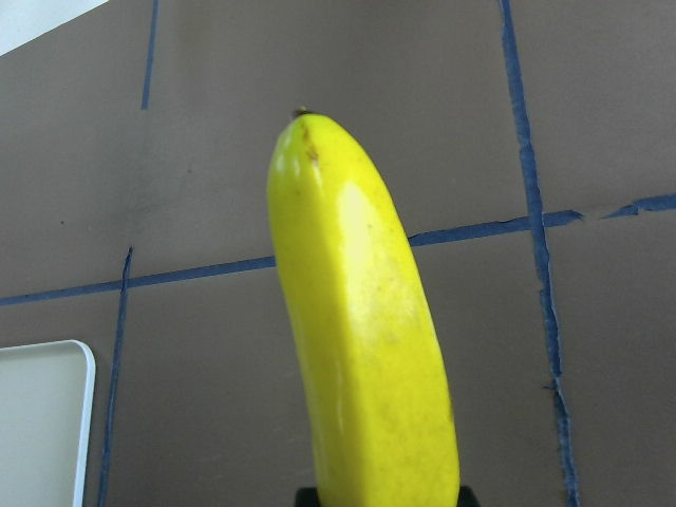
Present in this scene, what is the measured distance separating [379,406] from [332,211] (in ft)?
0.151

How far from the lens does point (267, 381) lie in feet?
1.326

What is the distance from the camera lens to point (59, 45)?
0.691 metres

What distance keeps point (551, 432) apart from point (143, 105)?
53.1cm

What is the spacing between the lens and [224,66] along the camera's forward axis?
1.717 ft

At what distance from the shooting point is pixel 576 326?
31.3 cm

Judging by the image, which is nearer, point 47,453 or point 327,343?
point 327,343

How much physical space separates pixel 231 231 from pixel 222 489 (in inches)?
8.76

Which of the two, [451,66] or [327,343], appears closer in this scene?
[327,343]

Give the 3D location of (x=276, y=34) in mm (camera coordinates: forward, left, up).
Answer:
(500, 65, 223)

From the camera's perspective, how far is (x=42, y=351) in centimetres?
53.8

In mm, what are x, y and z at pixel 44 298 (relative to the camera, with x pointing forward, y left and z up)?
(564, 340, -54)

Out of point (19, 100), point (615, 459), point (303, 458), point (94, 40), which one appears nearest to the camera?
point (615, 459)

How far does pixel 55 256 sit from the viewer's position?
0.575 meters

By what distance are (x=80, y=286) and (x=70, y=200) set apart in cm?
11.8

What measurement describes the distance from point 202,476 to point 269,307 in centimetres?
15.2

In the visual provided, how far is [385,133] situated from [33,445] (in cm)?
48.0

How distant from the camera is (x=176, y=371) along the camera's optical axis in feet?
1.477

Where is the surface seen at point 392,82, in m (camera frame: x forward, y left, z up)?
(0.422, -0.046, 0.146)

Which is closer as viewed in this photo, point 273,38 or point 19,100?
point 273,38

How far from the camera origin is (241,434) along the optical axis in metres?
0.403

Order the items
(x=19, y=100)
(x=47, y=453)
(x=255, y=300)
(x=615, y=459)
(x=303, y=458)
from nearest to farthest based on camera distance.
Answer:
(x=615, y=459)
(x=303, y=458)
(x=255, y=300)
(x=47, y=453)
(x=19, y=100)

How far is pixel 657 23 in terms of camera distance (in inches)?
13.24
